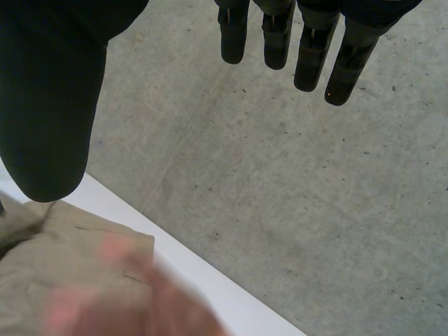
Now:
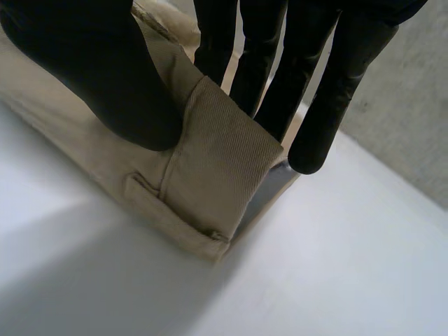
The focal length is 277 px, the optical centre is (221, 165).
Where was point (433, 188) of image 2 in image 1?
[276, 302]
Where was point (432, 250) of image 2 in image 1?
out of view
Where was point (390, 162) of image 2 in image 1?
[242, 282]
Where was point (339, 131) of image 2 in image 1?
[199, 258]
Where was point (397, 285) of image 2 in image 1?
out of view
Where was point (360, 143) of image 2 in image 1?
[217, 267]
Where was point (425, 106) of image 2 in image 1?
[258, 235]
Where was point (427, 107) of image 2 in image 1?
[259, 236]
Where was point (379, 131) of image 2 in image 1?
[230, 257]
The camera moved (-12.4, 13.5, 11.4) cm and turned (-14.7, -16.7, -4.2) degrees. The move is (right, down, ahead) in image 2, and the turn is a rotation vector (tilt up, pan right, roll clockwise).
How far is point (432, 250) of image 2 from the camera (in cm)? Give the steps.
In image 1: out of view, so can't triangulate
Depth ~ 35.7 cm
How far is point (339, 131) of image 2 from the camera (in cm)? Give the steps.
In image 1: (199, 258)
Lens distortion: small
Without the rotation = (199, 258) rotated by (14.7, 16.7, 4.2) degrees = (276, 185)
Disparity in x = 276 - 339 = -63 px
Pixels from centre = 276 - 221 = 55 px
Depth = (focal length * move right - pixels from centre * move ahead) / disparity = (277 * (-12.4) - 55 * 11.4) / (-63) = (-3434.8 - 627) / (-63) = -4061.8 / (-63) = 64.5 cm
